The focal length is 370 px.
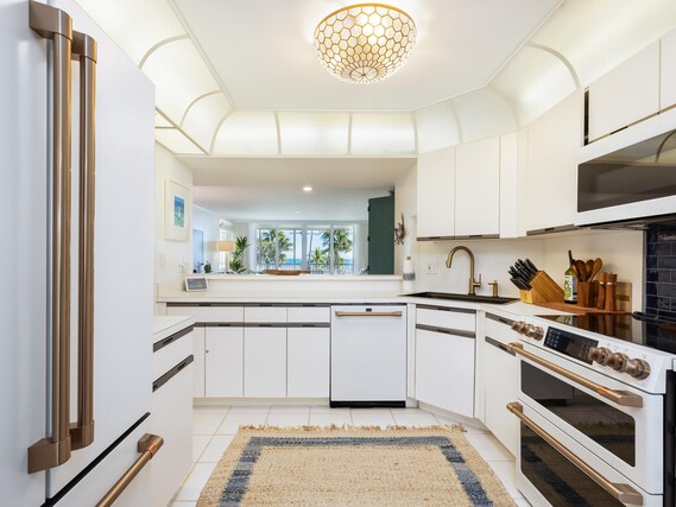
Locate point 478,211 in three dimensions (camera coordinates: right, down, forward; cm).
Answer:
(105, -31, 276)

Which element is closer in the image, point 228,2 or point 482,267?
point 228,2

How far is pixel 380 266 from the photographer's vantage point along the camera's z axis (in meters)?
4.67

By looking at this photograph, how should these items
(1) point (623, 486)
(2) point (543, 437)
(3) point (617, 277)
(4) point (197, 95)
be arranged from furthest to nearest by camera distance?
(4) point (197, 95)
(3) point (617, 277)
(2) point (543, 437)
(1) point (623, 486)

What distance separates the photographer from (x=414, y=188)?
3.49 metres

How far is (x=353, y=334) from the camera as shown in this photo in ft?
9.58

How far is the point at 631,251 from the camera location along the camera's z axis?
1973 millimetres

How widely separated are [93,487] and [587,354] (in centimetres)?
153

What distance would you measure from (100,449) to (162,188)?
99.3 inches

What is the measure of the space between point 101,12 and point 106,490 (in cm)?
203

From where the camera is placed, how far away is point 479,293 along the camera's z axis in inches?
122

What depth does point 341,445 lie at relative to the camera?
233 cm

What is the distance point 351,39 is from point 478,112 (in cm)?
150

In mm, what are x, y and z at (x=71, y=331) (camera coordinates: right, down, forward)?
(-521, 154, 755)

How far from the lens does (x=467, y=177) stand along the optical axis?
110 inches

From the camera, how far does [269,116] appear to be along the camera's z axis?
126 inches

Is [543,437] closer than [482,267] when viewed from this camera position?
Yes

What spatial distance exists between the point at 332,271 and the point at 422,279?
8.48 metres

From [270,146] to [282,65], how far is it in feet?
3.16

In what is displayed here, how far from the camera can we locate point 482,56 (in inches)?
88.0

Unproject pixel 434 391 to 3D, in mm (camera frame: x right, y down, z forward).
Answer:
(716, 1021, 2739)

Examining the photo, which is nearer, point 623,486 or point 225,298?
point 623,486

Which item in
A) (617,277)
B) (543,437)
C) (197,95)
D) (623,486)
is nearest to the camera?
(623,486)
